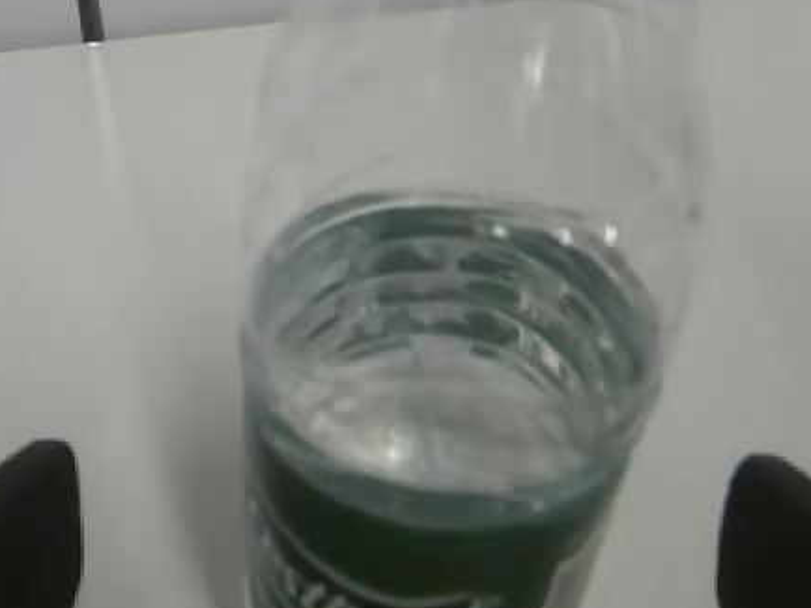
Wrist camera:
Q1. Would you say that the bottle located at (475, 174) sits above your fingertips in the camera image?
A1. Yes

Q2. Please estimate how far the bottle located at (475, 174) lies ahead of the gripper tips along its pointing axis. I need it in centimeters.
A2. About 19.3 centimeters

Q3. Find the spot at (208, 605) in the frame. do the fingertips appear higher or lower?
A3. Higher

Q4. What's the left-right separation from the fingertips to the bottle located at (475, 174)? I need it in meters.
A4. 0.023 meters to the right

